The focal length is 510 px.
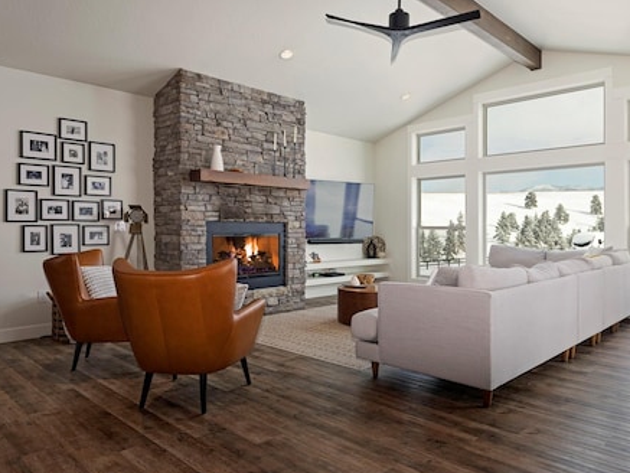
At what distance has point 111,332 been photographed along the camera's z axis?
4098 mm

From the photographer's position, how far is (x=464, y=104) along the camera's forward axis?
778cm

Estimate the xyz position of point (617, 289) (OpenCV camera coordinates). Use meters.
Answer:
(3.09, 0.54, 5.17)

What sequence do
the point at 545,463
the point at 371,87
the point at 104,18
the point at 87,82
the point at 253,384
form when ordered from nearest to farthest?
the point at 545,463 < the point at 253,384 < the point at 104,18 < the point at 87,82 < the point at 371,87

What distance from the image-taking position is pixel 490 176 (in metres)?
7.67

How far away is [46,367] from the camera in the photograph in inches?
167

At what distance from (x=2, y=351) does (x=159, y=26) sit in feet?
11.0

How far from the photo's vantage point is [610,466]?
2.37 metres

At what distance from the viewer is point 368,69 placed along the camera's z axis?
21.6 feet

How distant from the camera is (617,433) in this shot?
2743 millimetres

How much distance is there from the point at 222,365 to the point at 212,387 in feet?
1.56

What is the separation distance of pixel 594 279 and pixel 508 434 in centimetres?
248

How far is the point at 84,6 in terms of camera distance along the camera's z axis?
448 cm

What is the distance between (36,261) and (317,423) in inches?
151

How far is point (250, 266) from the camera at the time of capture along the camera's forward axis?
21.7 ft

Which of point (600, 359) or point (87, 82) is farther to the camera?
point (87, 82)

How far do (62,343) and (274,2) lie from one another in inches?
154

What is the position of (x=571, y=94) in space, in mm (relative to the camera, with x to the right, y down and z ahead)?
(3438, -1902, 6739)

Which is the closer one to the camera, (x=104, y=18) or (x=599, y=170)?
(x=104, y=18)

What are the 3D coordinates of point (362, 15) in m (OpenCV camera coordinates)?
(0.50, -2.31, 5.30)

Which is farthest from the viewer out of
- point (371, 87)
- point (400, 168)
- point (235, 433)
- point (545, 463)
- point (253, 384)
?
point (400, 168)

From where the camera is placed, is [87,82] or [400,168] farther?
[400,168]

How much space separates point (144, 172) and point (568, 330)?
4825 mm
